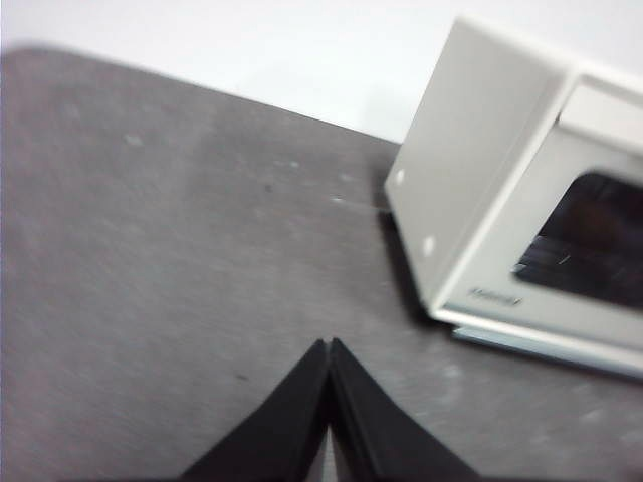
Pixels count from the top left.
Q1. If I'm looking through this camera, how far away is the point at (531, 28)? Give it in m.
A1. 0.652m.

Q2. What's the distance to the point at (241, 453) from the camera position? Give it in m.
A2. 0.073m.

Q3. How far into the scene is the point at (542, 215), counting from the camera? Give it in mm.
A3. 288mm.

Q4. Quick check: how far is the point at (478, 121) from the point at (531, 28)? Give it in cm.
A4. 43.7cm.

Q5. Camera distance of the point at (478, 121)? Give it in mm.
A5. 322mm.

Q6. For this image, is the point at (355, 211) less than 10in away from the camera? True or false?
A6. False.

